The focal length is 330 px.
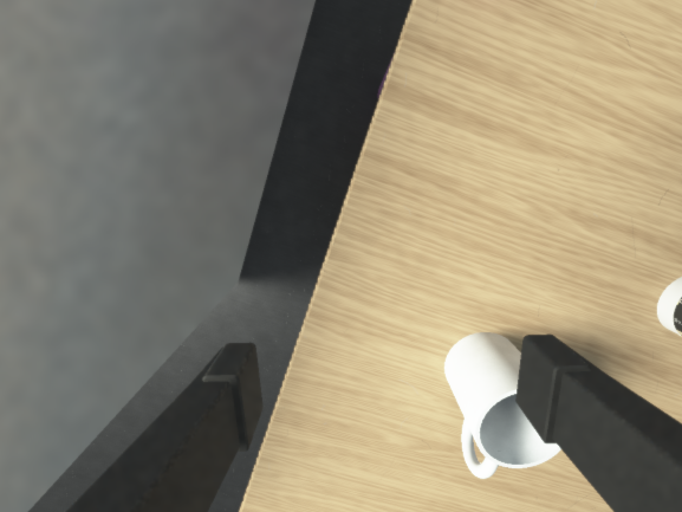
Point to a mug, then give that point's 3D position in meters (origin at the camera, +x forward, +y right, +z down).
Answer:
[476, 389], at (0.243, 0.100, 0.098)

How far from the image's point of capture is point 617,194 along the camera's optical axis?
25.9 centimetres

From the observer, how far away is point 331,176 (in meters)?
0.865

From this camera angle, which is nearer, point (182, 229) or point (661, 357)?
point (661, 357)

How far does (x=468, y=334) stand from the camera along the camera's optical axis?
0.295 m

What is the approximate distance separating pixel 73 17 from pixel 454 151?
265 millimetres

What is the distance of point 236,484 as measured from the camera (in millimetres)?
1153

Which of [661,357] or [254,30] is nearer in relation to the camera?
[661,357]

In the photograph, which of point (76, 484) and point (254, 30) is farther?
point (76, 484)

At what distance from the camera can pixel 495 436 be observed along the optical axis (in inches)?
10.35

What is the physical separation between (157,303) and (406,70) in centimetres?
42.9

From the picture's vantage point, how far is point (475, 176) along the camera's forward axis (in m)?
0.257

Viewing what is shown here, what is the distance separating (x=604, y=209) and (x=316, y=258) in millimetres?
724

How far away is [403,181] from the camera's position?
259 mm

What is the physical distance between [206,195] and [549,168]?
448 mm

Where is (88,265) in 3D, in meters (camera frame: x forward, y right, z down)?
(0.297, -0.222, 0.008)

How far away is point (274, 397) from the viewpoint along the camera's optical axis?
1056mm

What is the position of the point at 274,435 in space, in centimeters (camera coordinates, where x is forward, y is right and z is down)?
(32.9, -6.4, 17.5)
